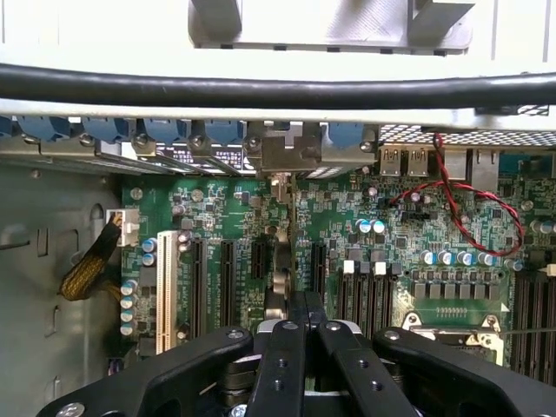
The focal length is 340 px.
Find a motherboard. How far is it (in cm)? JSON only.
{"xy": [385, 264], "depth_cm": 21.7}
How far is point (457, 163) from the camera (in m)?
0.206
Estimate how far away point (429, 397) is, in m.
0.095
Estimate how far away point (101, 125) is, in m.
0.111
